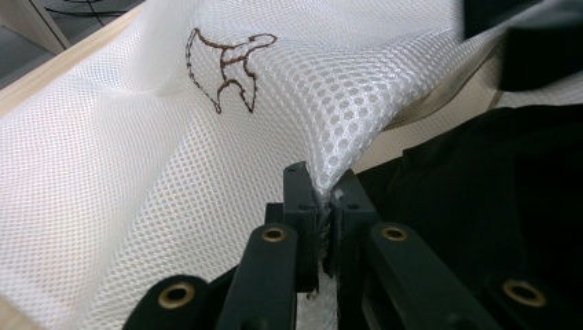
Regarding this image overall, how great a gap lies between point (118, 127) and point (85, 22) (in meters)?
1.760

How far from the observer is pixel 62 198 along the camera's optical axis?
23.6 cm

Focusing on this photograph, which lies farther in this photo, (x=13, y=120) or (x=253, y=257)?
(x=13, y=120)

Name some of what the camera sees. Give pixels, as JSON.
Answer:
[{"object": "white mesh laundry bag", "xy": [172, 158]}]

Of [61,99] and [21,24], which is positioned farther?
[21,24]

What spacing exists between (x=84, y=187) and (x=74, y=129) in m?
0.067

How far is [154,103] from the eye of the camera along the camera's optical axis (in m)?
0.271

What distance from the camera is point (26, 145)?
261mm

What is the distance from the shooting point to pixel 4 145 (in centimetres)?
25.9

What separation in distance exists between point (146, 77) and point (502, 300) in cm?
31.1

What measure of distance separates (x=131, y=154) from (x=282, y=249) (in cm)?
23.3

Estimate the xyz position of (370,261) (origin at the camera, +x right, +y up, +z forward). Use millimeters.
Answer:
(18, -22, 68)

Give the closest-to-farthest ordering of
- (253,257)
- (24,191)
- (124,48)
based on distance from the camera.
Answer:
(253,257), (24,191), (124,48)

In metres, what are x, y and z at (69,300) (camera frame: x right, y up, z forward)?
(-0.148, -0.090, 0.197)

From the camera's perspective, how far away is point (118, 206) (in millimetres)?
230

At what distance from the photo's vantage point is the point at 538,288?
5.4cm

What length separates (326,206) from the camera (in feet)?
0.293

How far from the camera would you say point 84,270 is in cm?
20.7
